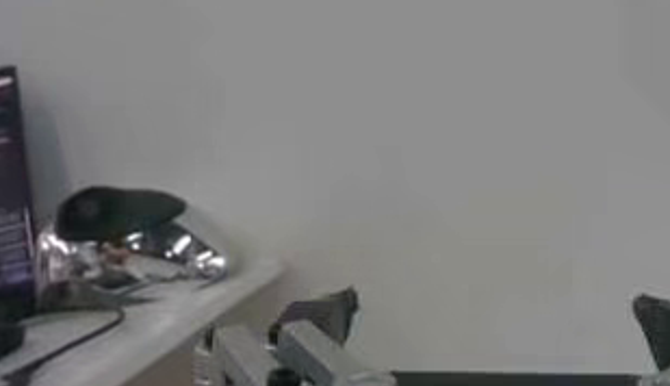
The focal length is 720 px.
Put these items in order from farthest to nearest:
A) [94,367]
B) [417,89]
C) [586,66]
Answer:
[417,89], [586,66], [94,367]

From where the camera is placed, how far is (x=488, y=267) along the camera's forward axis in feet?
2.303

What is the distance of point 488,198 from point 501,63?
13.2 cm

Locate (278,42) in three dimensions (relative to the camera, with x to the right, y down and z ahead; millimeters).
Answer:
(-54, -154, 742)

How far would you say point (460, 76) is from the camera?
68.4cm

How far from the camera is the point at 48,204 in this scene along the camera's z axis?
851 millimetres

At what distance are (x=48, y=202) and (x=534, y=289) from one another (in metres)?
0.534

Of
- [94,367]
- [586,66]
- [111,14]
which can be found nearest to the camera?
[94,367]

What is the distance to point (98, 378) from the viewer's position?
494mm

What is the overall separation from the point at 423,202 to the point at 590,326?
0.204 metres

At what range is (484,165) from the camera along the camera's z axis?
688mm

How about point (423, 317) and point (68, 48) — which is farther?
point (68, 48)

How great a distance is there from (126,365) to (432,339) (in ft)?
1.045

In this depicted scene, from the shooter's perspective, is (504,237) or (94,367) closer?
(94,367)

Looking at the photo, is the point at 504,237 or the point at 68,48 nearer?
the point at 504,237

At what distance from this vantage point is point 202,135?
784 mm

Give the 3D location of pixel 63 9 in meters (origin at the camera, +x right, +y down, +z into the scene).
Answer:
(-0.284, -0.199, 0.817)

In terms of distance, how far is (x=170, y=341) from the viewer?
571mm

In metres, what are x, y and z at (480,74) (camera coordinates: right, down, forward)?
(0.142, -0.115, 0.677)

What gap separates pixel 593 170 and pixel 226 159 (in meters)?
0.377

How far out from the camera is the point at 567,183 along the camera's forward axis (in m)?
0.664

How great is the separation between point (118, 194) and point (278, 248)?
6.44 inches

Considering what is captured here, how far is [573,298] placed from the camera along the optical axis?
0.678 meters
